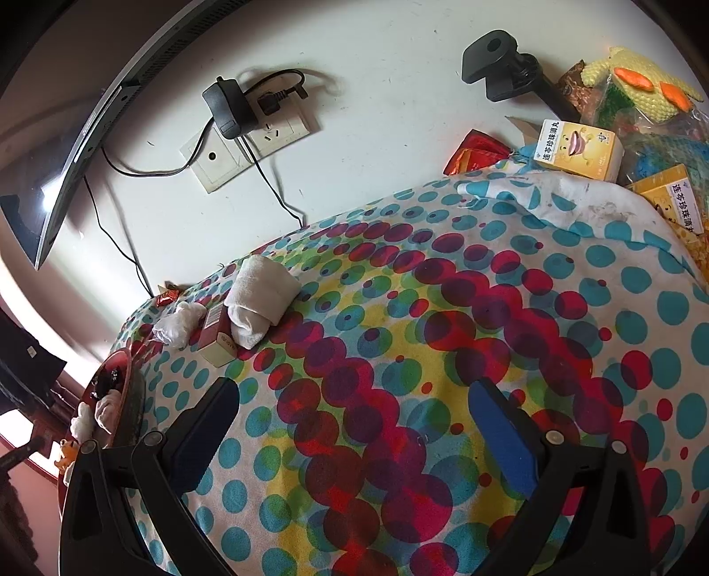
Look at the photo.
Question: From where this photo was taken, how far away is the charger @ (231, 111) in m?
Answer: 0.212

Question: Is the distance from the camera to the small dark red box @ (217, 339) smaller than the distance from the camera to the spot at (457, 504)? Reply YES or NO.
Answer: NO.

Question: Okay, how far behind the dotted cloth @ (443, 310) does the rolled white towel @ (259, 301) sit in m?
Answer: 0.050

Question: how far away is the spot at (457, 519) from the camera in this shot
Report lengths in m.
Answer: 0.082

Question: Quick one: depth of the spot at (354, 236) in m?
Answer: 0.292

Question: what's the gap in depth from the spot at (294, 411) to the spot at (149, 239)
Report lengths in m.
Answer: 0.215

